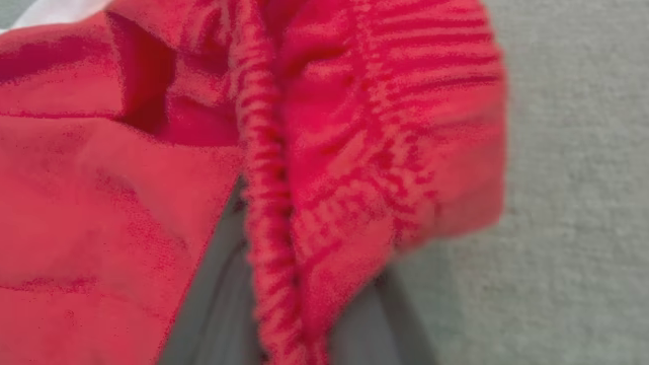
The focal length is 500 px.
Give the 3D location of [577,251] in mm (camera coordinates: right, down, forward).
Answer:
(59, 16, 121)

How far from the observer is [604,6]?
0.536 ft

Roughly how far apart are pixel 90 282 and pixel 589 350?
12.3 centimetres

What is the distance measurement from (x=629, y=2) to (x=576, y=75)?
4.1 centimetres

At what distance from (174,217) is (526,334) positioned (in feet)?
0.283

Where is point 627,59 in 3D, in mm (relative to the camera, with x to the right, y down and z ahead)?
(92, -37, 149)

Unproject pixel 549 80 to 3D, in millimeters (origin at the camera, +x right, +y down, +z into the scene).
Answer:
(68, -31, 150)

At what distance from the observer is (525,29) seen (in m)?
0.165

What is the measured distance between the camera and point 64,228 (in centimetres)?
14.5

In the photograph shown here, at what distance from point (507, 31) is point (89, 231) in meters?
0.147

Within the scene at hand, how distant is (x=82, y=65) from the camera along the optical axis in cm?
15.8

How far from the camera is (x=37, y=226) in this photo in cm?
14.7

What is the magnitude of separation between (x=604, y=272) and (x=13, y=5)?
0.321m

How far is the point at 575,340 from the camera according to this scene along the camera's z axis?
0.366 ft

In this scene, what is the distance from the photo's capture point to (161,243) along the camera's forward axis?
0.131 metres

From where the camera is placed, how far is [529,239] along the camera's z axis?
0.410 ft

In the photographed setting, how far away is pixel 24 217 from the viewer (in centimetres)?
15.0

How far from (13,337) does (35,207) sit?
3.8 centimetres

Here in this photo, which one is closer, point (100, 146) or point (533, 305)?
point (533, 305)

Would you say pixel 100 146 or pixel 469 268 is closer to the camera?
pixel 469 268
